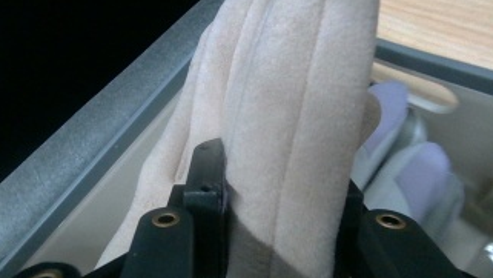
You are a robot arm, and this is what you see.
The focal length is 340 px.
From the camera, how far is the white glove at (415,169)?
14.6 centimetres.
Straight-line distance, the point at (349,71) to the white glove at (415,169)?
9.5 centimetres.
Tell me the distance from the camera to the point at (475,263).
18.8 centimetres.
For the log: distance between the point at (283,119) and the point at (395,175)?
9.4 centimetres.
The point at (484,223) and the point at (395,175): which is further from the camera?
The point at (484,223).
